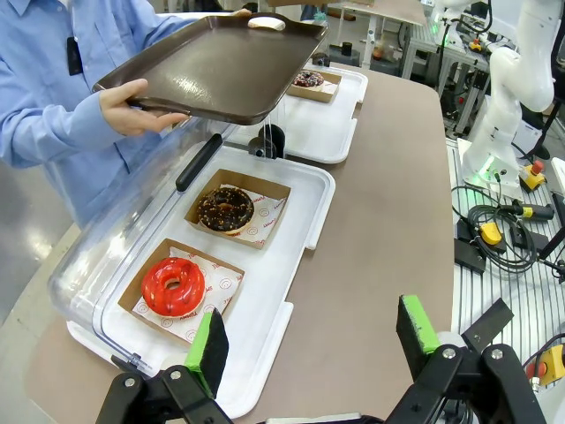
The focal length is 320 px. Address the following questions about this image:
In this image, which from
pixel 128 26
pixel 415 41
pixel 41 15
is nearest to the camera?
pixel 41 15

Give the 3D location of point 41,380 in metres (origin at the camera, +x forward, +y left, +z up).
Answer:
(0.336, 0.362, -0.247)

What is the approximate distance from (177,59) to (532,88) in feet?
2.64

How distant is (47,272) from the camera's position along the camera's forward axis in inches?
50.40

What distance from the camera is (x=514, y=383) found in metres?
0.07

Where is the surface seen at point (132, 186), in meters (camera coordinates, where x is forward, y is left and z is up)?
(0.343, 0.172, 0.034)

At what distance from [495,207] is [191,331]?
0.84 metres

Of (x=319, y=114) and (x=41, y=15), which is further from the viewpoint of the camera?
(x=319, y=114)

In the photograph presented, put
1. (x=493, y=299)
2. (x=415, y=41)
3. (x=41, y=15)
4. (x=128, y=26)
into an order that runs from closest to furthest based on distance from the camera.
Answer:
(x=41, y=15), (x=128, y=26), (x=493, y=299), (x=415, y=41)

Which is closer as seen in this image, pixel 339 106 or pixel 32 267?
pixel 339 106

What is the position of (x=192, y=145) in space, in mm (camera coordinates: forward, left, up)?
(382, 112, 88)

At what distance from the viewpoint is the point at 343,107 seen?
79.2 centimetres

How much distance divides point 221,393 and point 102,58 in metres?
0.59

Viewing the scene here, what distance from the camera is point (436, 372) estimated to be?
8.2 cm

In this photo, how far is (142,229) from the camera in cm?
29.8

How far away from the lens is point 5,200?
1.54m

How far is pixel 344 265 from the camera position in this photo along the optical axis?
49.7 cm

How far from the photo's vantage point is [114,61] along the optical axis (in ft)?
1.68

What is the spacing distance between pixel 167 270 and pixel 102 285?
0.17 meters

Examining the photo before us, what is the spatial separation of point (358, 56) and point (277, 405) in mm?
2422

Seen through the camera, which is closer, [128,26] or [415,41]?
[128,26]

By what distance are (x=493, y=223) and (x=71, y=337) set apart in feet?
3.08

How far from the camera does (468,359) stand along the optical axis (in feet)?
0.29
